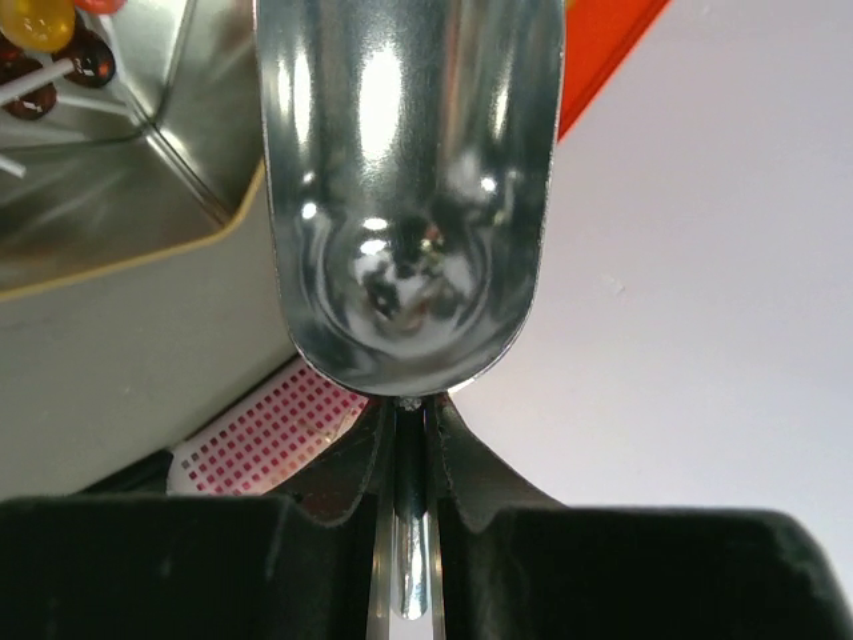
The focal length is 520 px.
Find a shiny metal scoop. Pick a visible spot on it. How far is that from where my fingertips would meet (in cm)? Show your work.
Where the fingertips would meet: at (413, 395), depth ≈ 14.9 cm
Shiny metal scoop: at (421, 256), depth ≈ 11.1 cm
Ahead = object depth - fingertip depth = 11.1 - 14.9 = -3.8 cm
Right of the fingertips ≈ 0.3 cm
Down from the fingertips ≈ -3.5 cm
Straight-line distance = √(ahead² + right² + down²) = √((-3.8)² + 0.3² + (-3.5)²) = 5.2 cm
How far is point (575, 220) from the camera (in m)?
0.497
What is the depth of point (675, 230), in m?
0.439
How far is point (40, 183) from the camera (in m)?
0.167
